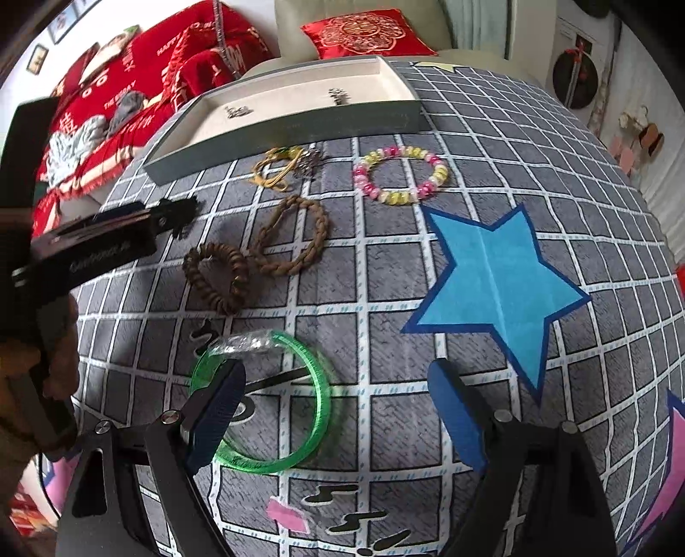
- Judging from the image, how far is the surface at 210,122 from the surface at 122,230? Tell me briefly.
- About 11.7 inches apart.
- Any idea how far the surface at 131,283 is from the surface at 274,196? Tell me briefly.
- Approximately 5.7 inches.
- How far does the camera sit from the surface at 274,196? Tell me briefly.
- Roughly 7.4 inches.
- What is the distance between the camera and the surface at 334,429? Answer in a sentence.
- The camera is 4.4 inches from the surface at 334,429.
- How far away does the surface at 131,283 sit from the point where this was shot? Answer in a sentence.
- The depth is 7.0 inches.
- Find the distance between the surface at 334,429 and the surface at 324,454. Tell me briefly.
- 0.5 inches or so.
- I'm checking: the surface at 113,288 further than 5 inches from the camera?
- Yep.
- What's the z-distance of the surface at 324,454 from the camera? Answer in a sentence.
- It's roughly 4.2 inches from the lens.
